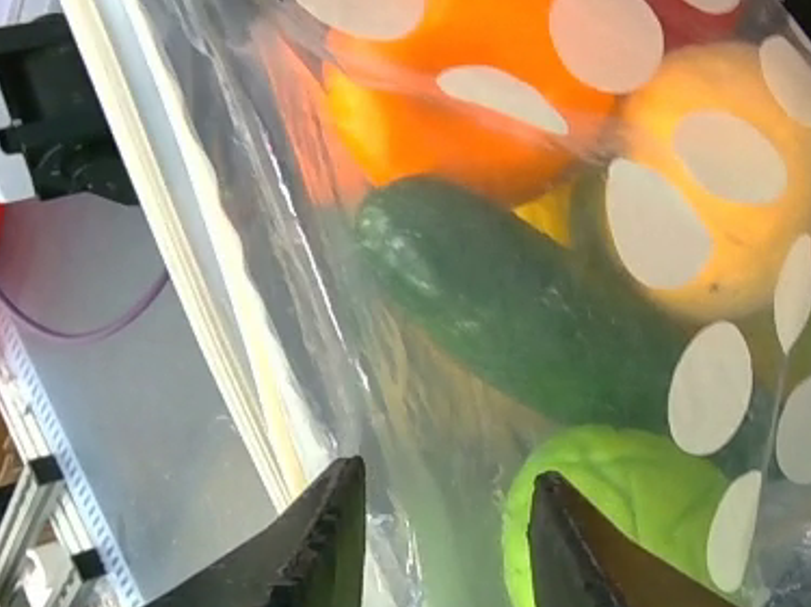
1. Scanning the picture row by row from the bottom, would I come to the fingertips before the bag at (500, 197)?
Yes.
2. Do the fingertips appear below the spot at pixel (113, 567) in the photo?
No.
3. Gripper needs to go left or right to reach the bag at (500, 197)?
Confirmed: right.
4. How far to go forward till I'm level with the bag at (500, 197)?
5.3 centimeters.
